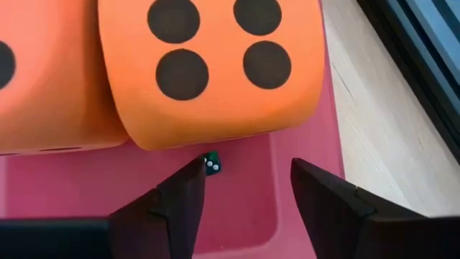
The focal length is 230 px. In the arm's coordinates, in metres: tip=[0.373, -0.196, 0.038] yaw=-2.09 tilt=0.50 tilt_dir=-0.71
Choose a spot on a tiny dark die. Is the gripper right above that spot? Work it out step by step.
Tiny dark die: at (212, 165)
Where the gripper would land: (237, 165)
Offset right in the picture: about -0.016 m
Offset up in the picture: about 0.000 m
Picture right, in the arm's axes = (cos(yaw), sin(yaw)) = (cos(-2.09), sin(-2.09)) = (-0.496, -0.868)
Picture up, in the arm's axes = (-sin(yaw), cos(yaw)) = (0.868, -0.496)
Move = offset right * picture right + offset up * picture up = -0.016 * (-0.496, -0.868) + 0.000 * (0.868, -0.496) = (0.008, 0.014) m
New position = tip + move = (0.373, -0.196) + (0.008, 0.014) = (0.381, -0.182) m
Distance to move = sqrt(0.008^2 + 0.014^2) = 0.016 m
Lined up (within 0.02 m)? 0.016 < 0.02, so yes
